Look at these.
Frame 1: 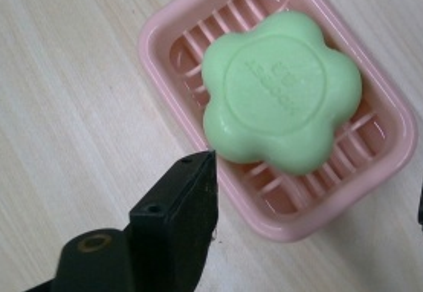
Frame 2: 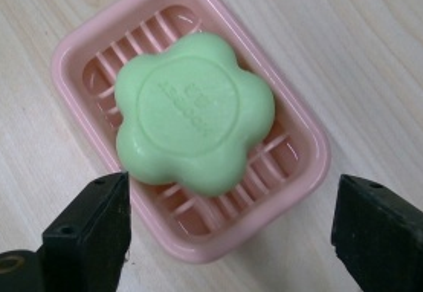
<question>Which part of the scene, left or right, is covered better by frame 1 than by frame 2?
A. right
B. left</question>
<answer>B.</answer>
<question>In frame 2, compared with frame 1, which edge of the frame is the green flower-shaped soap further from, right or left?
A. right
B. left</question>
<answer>A.</answer>
